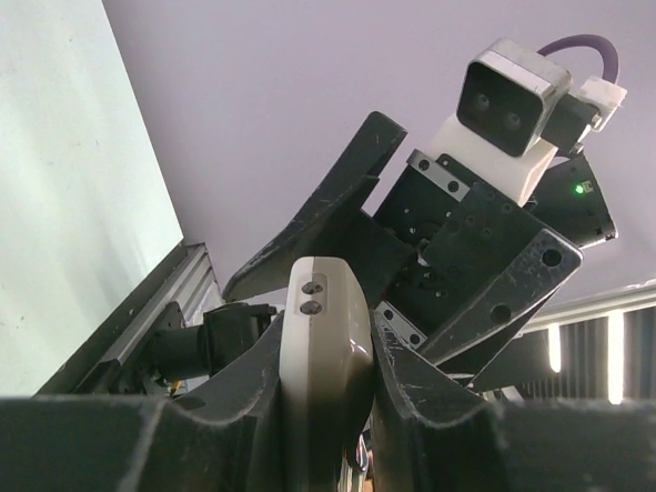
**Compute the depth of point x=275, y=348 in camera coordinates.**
10.4 cm

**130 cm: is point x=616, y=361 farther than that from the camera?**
yes

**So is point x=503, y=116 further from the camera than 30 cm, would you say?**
no

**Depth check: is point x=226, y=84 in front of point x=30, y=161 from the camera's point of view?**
no

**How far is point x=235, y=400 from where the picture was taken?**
7.4 cm

